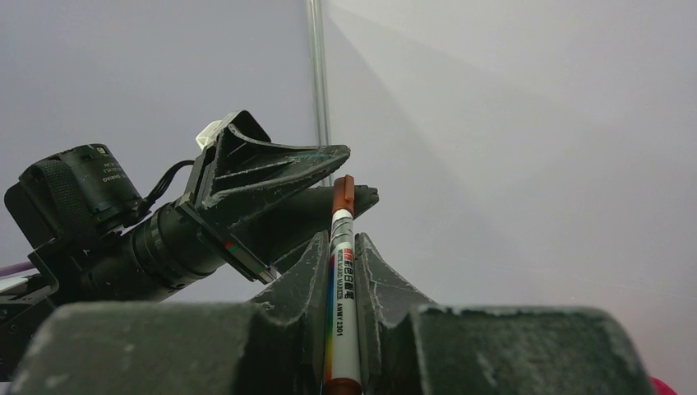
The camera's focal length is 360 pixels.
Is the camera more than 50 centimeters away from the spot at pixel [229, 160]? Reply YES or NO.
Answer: NO.
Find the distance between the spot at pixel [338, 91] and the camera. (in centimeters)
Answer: 92.3
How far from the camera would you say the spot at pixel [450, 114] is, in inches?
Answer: 29.1
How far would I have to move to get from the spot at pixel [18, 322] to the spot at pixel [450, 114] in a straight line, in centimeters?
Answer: 71.4
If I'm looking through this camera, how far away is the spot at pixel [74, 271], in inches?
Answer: 9.6
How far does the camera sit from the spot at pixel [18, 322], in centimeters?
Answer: 23.1
